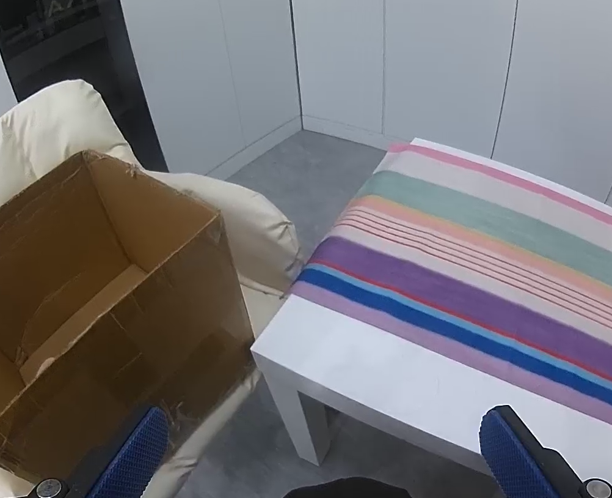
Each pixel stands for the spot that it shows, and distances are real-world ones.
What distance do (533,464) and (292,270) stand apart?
1.416 feet

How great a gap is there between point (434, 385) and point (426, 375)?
0.046 ft

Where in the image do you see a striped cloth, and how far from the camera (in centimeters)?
(496, 267), 45.1 centimeters

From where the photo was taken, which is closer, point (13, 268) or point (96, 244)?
point (13, 268)

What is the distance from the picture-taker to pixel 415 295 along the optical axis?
0.430 m

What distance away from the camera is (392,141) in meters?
1.518

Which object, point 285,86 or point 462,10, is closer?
point 462,10

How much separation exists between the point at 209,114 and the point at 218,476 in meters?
1.173

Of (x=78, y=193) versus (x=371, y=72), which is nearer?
(x=78, y=193)

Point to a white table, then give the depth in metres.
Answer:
[386,377], 0.357 metres

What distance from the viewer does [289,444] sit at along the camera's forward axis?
0.733 meters

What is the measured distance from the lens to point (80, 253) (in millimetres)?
485

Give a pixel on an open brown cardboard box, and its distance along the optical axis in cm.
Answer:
(93,303), 51.2 cm

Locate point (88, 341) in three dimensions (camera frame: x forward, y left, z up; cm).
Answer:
(21.8, 14.8, -5.8)

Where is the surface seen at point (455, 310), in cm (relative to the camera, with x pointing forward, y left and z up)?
(40.8, -17.5, -6.8)

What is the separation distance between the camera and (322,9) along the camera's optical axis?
4.269ft

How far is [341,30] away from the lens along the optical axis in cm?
131.9

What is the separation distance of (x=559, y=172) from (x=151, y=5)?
1.457m

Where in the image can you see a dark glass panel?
(56, 9)

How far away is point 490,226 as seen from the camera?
512 mm

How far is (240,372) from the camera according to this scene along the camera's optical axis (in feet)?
1.372
